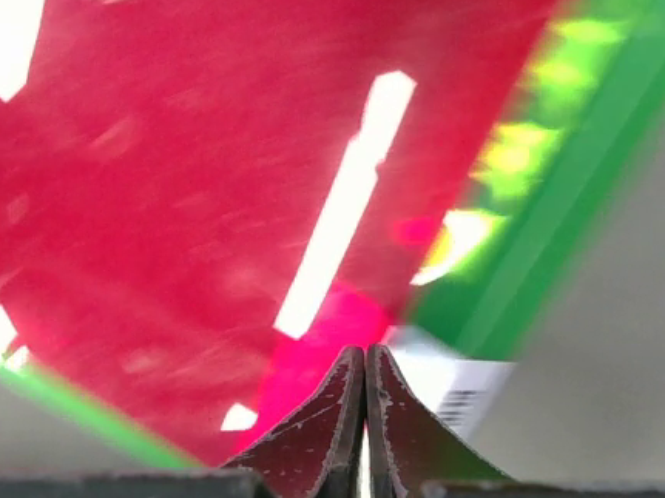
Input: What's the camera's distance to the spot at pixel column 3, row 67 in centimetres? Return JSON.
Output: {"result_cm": 16.5}
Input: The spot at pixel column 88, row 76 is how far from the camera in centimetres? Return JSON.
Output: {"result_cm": 16.0}
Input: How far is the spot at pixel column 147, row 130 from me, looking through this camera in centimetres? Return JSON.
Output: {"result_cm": 16.3}
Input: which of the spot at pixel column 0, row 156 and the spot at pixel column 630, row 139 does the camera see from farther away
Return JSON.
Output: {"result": "spot at pixel column 0, row 156"}
